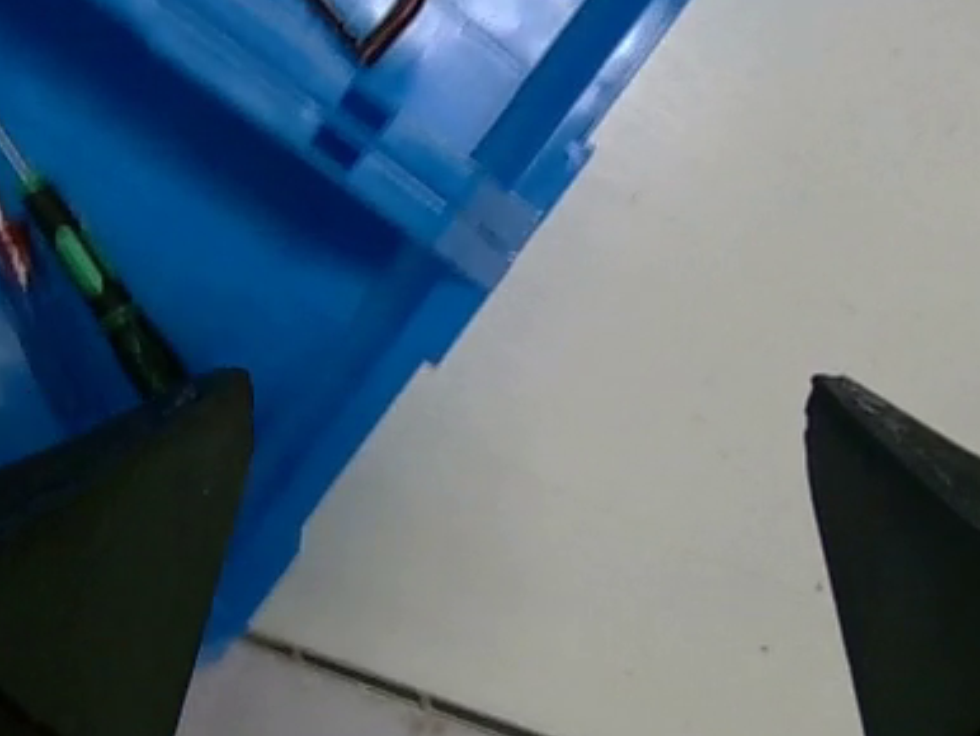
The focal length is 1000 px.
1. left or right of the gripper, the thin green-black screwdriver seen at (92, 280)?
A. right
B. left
B
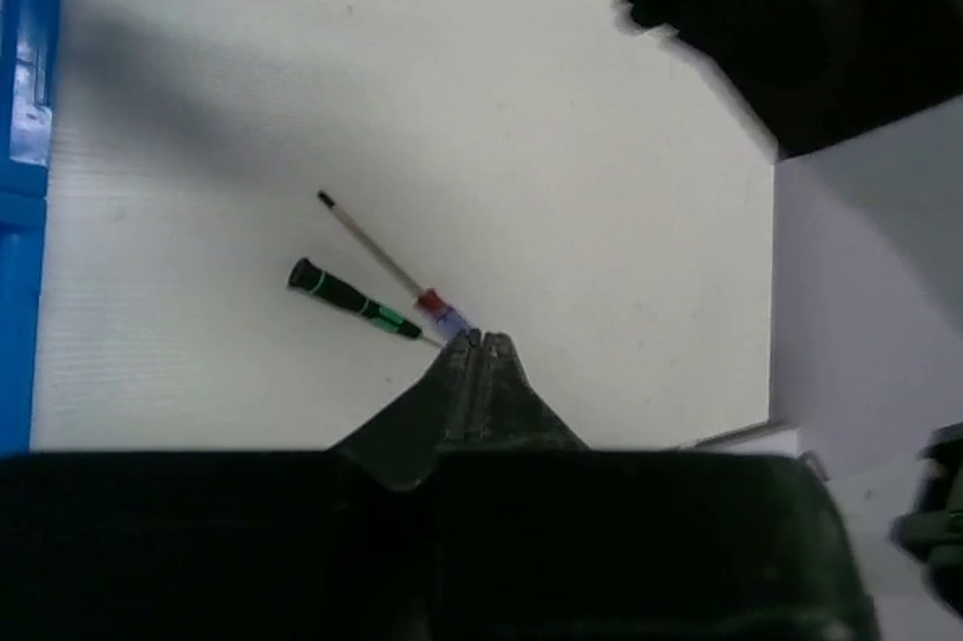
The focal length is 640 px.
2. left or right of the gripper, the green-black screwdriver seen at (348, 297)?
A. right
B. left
B
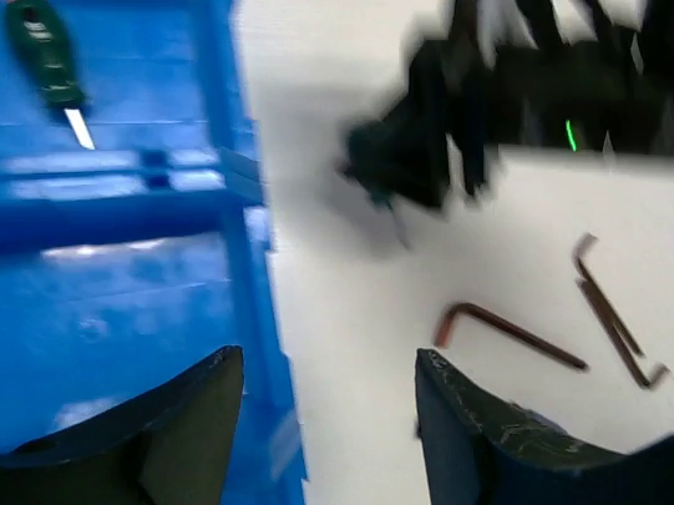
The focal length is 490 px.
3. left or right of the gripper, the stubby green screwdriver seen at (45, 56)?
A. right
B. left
B
